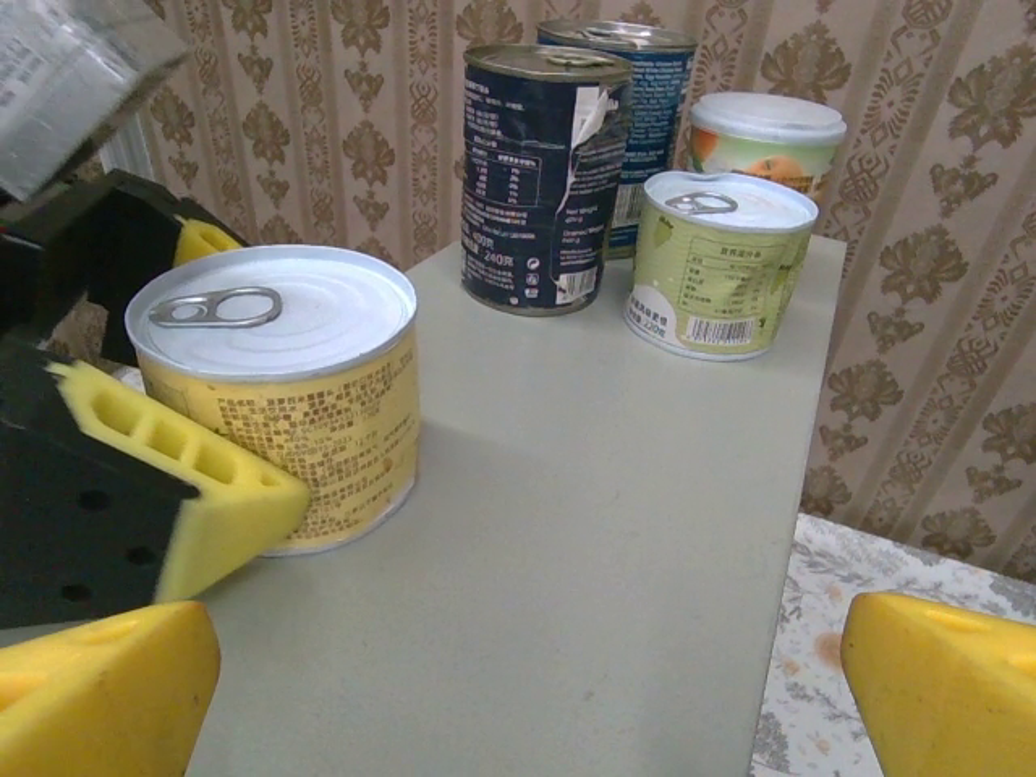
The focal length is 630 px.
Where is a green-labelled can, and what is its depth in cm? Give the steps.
Position in the image: (724, 238)
Opposite edges: (636, 253), (797, 278)
Apparent size = sqrt((797 - 636)^2 + (278 - 253)^2) = 163 px
True size: about 7.0 cm
Distance from the camera = focal length * true size / apparent size = 630 * 7.0 / 163 = 27.1 cm
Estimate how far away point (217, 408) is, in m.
0.15
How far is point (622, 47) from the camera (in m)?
0.30
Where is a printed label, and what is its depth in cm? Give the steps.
Position in the image: (544, 144)
Opposite edges: (520, 307), (549, 82)
Apparent size = sqrt((549 - 520)^2 + (307 - 82)^2) = 227 px
True size: about 9.8 cm
Distance from the camera = focal length * true size / apparent size = 630 * 9.8 / 227 = 27.2 cm
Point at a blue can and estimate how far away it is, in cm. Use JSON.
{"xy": [659, 52], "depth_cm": 30.3}
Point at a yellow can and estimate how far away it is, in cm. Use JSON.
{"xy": [279, 347], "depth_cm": 15.2}
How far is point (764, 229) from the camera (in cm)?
24.8
